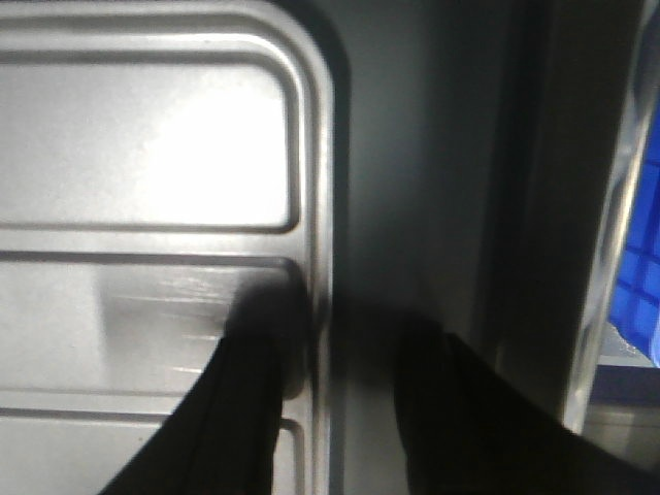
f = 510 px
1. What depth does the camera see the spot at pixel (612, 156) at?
93 mm
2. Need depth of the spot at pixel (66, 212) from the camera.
107 mm
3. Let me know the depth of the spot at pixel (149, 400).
122 mm
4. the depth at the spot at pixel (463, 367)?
94 mm
